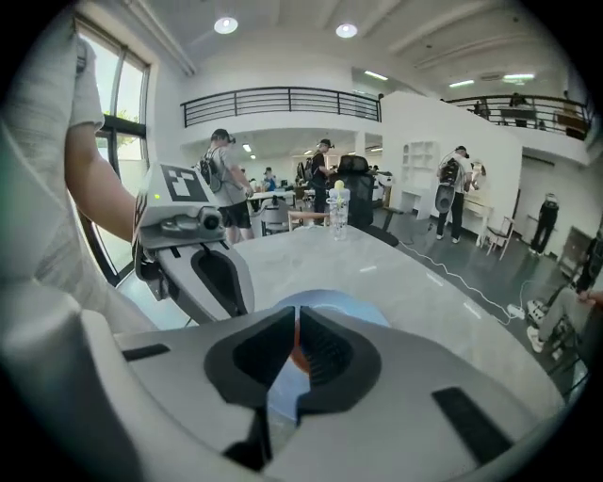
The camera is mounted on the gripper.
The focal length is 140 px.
> The plate at (357, 307) is it farther from camera than the point at (408, 179)?
No.
> How far off is the point at (365, 361) from whoever took this picture? Reply in plain English.
39 millimetres.
> By what amount is the point at (393, 181) deeper than the point at (182, 281)? Reply in plain English.
Just about 3301 millimetres.
> Estimate depth: the point at (191, 139). Reply in plain English.
The point at (191, 139) sits about 2562 millimetres away.
> need distance the point at (191, 139) to the plate at (357, 307)
Reply in plain English.
roughly 4407 millimetres
> Report the depth value at the point at (382, 243). Reply in plain English.
I'd say 536 millimetres.
> Depth estimate for the point at (422, 284), please. Reply in plain English.
308 millimetres or so.
